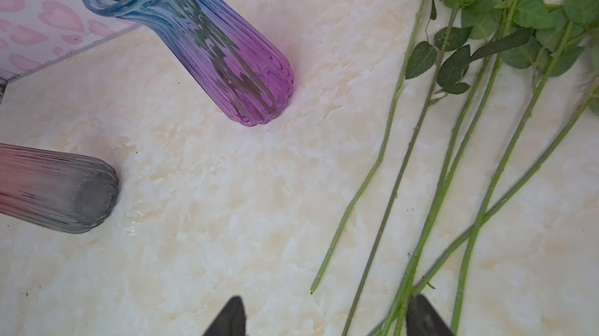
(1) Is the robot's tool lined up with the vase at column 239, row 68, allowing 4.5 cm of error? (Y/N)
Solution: N.
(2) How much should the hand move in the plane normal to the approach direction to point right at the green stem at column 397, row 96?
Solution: It's 9.1 cm to the right and 4.2 cm down.
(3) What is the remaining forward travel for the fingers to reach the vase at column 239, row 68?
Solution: Approximately 27.1 cm.
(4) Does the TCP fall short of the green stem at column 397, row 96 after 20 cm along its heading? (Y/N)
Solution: Y.
